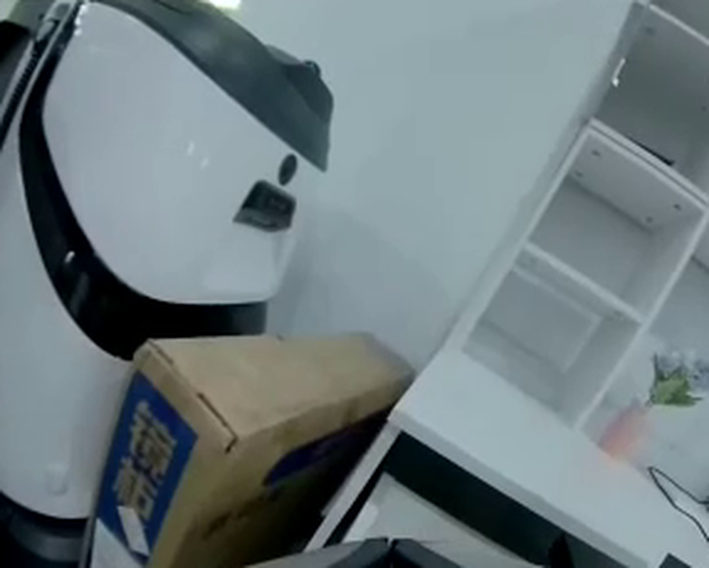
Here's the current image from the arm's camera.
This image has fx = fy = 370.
How much deeper does pixel <369, 176> sit in the image than pixel <599, 87>?
470 mm
How much deeper does pixel <542, 65> sit in the image than pixel <282, 230>?
124 mm
what is distance of pixel <529, 55> to the camera
844 mm
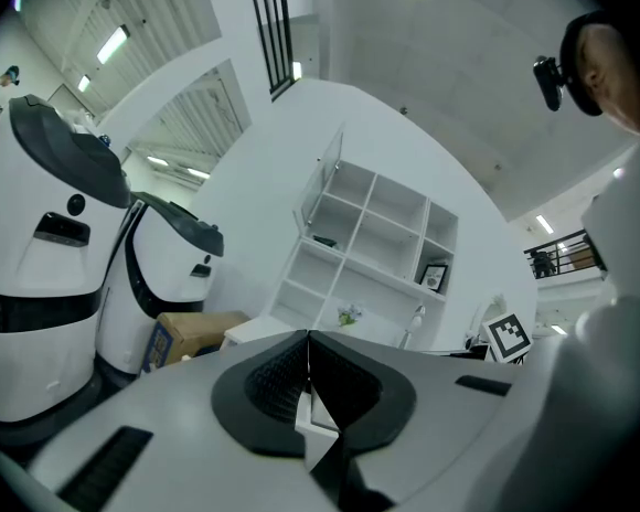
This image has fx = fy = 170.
what is distance of pixel <400, 297> to the camera
1110 mm
